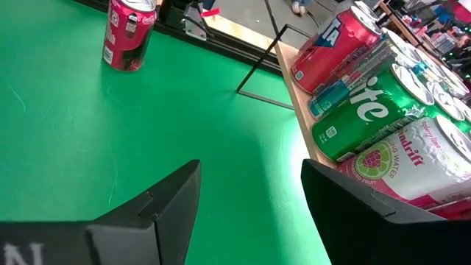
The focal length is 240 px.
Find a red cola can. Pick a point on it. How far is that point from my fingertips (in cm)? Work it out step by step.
Where the fingertips would meet: at (257, 171), depth ≈ 10.9 cm
Red cola can: at (350, 35), depth ≈ 30.6 cm
Ahead = object depth − fingertip depth = 30.6 − 10.9 = 19.7 cm
Right of the fingertips ≈ 14.0 cm
Down from the fingertips ≈ -14.1 cm
Straight-line distance = √(ahead² + right² + down²) = √(19.7² + 14.0² + (-14.1)²) = 28.0 cm
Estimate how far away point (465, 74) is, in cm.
280.7
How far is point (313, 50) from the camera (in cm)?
35.0
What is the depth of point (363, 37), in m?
0.302
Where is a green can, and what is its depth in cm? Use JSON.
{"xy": [388, 100], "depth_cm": 23.3}
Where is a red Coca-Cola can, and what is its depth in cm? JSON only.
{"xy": [131, 13], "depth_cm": 32.6}
